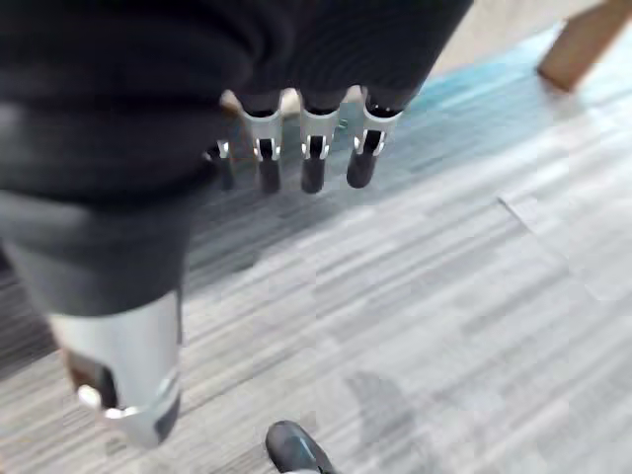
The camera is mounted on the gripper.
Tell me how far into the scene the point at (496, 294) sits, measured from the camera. About 0.598 meters from the camera.
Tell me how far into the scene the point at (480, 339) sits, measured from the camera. About 0.562 meters from the camera.
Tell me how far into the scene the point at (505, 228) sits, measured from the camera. About 0.665 meters from the camera.
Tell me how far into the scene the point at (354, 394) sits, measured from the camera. About 0.533 meters from the camera.
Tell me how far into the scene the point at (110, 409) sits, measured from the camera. About 0.078 meters from the camera.
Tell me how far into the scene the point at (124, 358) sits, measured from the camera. About 0.069 meters from the camera.
